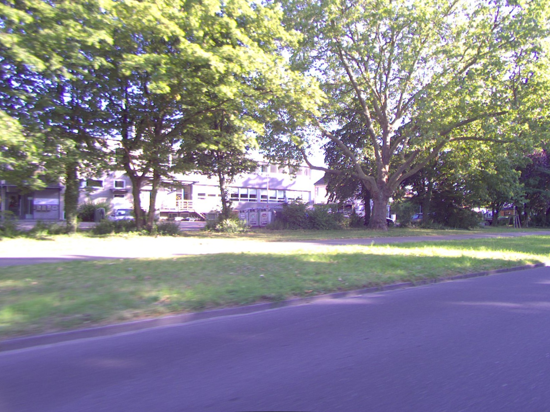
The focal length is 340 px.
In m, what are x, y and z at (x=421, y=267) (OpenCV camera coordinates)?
(3.53, 1.42, 8.12)

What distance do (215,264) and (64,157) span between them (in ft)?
32.3

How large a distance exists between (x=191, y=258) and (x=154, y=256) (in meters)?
0.99

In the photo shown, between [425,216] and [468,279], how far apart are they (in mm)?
23735

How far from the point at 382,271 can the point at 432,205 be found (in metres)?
26.5

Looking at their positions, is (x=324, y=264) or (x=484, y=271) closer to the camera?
(x=324, y=264)

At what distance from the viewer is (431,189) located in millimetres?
32295

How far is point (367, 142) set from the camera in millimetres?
24648

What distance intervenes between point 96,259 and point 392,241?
1110 centimetres

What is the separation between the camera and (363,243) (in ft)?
43.2

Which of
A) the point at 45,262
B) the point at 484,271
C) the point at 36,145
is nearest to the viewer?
the point at 45,262

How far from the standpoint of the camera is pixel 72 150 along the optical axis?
13.1 m

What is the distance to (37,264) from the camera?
713 cm

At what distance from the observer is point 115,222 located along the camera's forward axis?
17.4 meters

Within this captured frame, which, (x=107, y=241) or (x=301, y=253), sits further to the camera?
(x=107, y=241)

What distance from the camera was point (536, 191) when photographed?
38000mm

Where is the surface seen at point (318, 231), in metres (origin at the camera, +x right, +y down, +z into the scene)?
(2.64, 1.48, 20.30)

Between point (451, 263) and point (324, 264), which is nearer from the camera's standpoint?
point (324, 264)

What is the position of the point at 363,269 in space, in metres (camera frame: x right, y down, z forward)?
(2.04, 1.41, 7.80)

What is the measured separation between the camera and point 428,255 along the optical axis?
34.0 feet

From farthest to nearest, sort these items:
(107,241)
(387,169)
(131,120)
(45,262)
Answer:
(387,169)
(131,120)
(107,241)
(45,262)

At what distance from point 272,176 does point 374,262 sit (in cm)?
3660

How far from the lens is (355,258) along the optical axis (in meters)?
9.06
